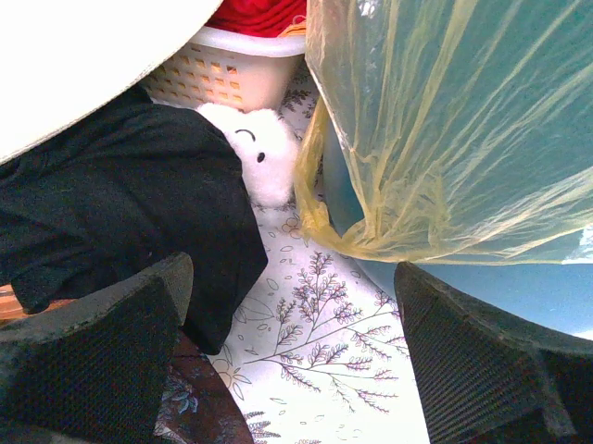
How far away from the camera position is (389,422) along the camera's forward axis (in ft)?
0.673

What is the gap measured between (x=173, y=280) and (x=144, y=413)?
0.043 meters

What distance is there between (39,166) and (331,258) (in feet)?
0.572

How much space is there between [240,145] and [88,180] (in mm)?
94

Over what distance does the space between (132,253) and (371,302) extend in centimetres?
14.8

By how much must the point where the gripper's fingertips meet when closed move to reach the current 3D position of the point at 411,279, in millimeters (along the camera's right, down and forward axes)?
(44, 3, -20)

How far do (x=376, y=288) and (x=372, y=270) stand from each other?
3.0 centimetres

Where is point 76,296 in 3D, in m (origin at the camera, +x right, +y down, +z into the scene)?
(-0.104, 0.032, 0.170)

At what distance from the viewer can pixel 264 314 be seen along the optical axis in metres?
0.234

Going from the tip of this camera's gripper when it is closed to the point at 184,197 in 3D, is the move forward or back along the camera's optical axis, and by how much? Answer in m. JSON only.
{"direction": "forward", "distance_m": 0.041}

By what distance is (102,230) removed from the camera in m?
0.168

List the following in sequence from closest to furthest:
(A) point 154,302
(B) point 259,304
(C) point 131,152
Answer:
(A) point 154,302 → (C) point 131,152 → (B) point 259,304

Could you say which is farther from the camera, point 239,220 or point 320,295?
point 320,295

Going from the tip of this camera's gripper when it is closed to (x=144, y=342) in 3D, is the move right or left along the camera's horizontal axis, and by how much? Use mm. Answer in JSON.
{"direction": "left", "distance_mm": 43}

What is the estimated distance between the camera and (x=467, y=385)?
0.287ft

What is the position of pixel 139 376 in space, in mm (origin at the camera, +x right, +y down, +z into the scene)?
(-45, 43, 104)

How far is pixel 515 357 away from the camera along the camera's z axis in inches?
2.70

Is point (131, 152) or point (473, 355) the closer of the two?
point (473, 355)

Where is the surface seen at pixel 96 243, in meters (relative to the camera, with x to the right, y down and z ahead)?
(-0.092, 0.007, 0.166)

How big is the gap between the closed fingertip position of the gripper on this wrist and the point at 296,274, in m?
0.097

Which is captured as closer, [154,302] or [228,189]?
[154,302]

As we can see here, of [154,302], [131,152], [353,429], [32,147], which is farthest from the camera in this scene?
[353,429]

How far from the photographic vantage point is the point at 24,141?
15.7 centimetres

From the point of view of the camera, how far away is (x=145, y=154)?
18.5cm

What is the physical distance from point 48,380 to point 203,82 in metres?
0.204

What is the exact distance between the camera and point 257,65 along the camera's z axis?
0.214 metres

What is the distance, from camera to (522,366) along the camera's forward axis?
67mm
